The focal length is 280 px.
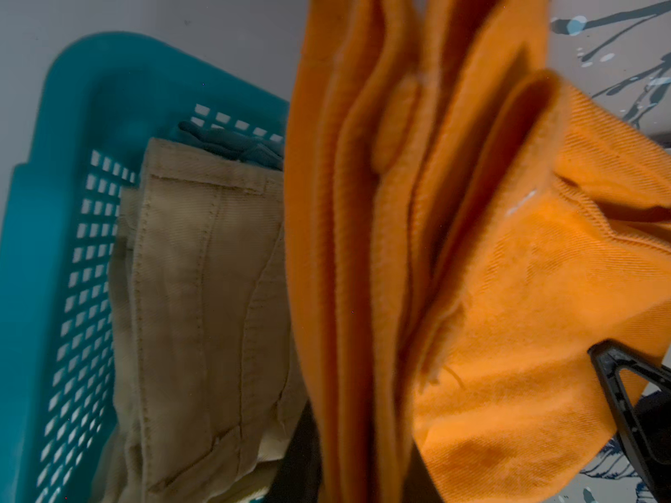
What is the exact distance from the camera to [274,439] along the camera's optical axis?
21.1cm

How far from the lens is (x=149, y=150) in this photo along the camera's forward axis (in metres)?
0.135

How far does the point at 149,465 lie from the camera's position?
13.9cm

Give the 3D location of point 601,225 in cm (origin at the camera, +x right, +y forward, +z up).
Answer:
(13.5, 13.3, 1.2)

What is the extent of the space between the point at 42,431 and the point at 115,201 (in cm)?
10.8

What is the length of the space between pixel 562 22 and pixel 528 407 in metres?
0.382

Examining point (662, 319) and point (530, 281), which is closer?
point (530, 281)

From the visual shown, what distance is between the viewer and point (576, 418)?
183 millimetres

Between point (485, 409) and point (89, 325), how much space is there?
224mm

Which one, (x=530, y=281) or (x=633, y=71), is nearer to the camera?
(x=530, y=281)

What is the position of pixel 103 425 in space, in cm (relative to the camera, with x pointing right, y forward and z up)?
(-15.0, 19.6, -10.7)

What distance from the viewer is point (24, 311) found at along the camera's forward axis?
126 mm

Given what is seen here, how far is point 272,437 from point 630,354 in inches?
9.78

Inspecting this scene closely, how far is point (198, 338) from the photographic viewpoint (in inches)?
6.36

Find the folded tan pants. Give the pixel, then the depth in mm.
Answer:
(198,304), 160 mm

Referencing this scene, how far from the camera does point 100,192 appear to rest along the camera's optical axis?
150 mm

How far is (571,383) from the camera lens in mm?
177

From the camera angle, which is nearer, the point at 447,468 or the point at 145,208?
the point at 145,208
